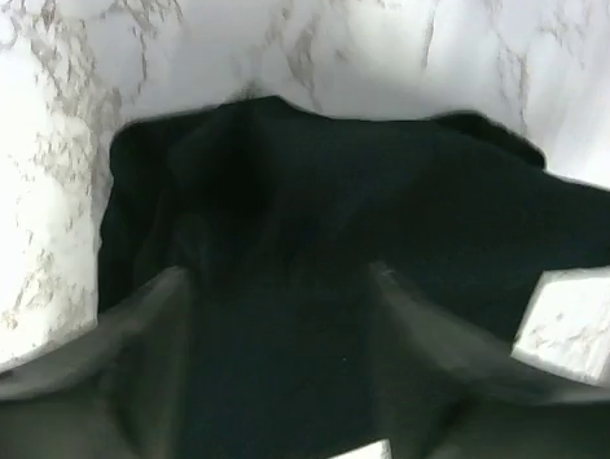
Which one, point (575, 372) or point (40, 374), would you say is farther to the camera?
point (575, 372)

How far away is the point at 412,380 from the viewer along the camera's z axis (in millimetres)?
98

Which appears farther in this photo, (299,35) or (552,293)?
(552,293)

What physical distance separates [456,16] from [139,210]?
7.60 inches

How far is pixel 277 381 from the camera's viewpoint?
304mm

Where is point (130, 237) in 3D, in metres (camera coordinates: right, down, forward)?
(-0.080, 0.004, 0.228)

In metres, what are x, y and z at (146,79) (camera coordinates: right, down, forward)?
(-0.068, -0.064, 0.212)

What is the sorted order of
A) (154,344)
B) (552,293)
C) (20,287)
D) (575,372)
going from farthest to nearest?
(575,372)
(552,293)
(20,287)
(154,344)

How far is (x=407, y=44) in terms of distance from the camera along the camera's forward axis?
0.863 feet

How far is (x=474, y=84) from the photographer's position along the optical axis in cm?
29.5

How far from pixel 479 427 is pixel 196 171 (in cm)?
18.0

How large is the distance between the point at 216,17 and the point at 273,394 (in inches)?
8.39

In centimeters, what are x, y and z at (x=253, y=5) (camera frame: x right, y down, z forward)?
(-2.3, -9.9, 21.9)

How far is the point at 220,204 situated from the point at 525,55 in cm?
20.6

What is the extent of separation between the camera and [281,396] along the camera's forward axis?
311 millimetres

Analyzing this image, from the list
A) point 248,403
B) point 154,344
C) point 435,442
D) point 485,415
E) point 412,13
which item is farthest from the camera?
point 248,403

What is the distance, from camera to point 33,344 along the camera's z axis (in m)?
0.239

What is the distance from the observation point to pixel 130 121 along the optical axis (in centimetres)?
21.6

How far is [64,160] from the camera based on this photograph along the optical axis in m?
0.210

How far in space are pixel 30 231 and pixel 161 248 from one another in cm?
5.7

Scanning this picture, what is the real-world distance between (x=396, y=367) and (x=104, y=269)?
16.7cm

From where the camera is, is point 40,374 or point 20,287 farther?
point 20,287

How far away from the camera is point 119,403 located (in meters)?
0.085
